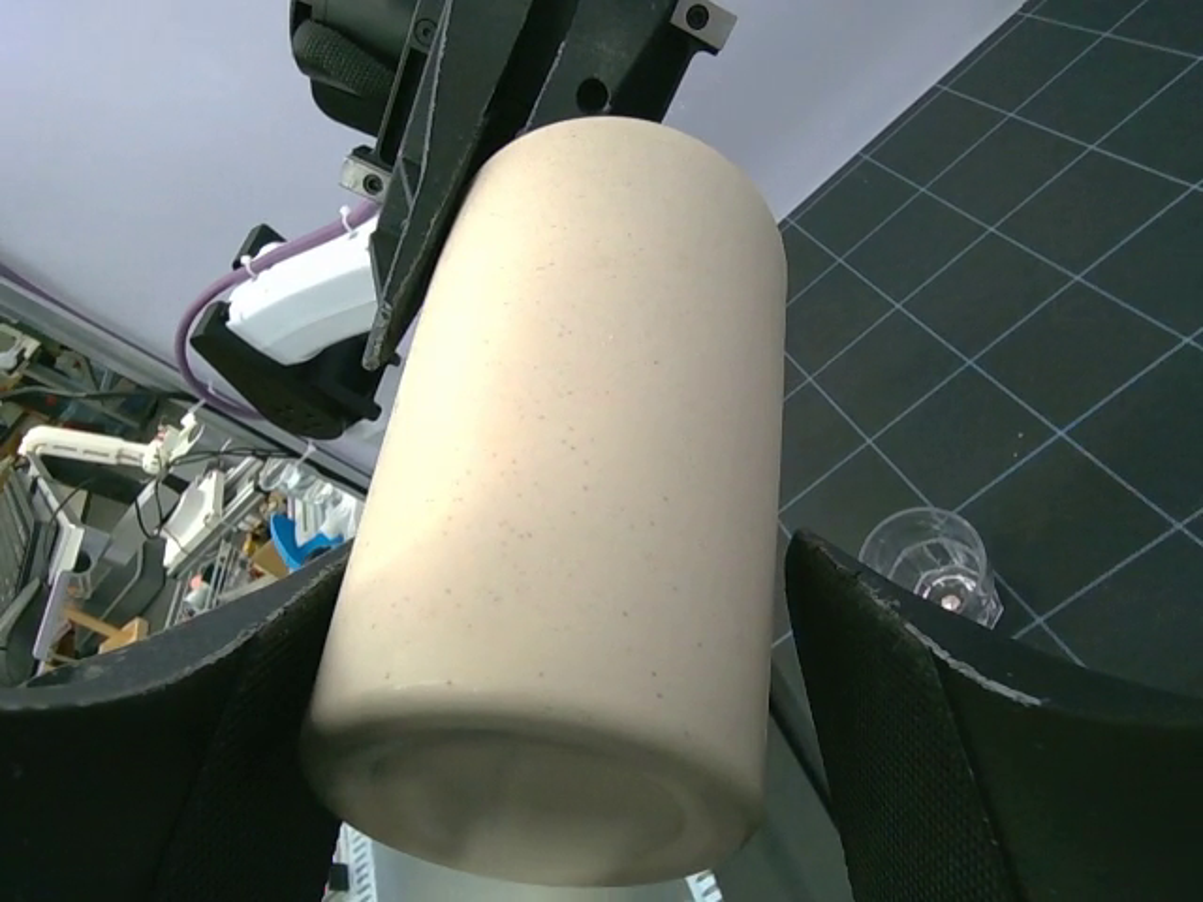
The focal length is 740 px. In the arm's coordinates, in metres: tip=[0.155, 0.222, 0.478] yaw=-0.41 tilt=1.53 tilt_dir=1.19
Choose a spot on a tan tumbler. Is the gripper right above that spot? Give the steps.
Tan tumbler: pixel (540, 694)
Going straight down, the gripper lands at: (1036, 849)
Error right in the image ≈ 0.027 m (as if seen from straight overhead; perspective puts the point's pixel left of the landing spot)
Error up in the image ≈ -0.049 m (as if seen from straight overhead; perspective puts the point's pixel above the landing spot)
Image right, in the arm's axes = (cos(yaw), sin(yaw)) = (cos(-0.41), sin(-0.41)) = (0.917, -0.399)
Image up, in the arm's axes = (-sin(yaw), cos(yaw)) = (0.399, 0.917)
Move = error right · image right + error up · image up = 0.027 · (0.917, -0.399) + (-0.049) · (0.399, 0.917) = (0.005, -0.056) m
Target = tip + move = (0.155, 0.222) + (0.005, -0.056) = (0.160, 0.166) m
Distance to move = √(0.005² + (-0.056)²) = 0.056 m
Lined up (within 0.02 m)? 0.056 ≥ 0.02, so no
